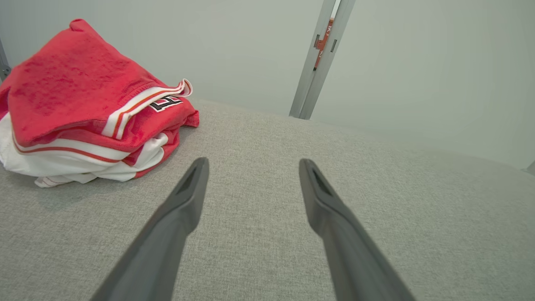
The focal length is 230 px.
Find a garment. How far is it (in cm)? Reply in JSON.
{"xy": [86, 117], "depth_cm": 19.5}
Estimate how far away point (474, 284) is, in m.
0.21
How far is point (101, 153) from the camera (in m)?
0.20
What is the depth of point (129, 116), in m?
0.22
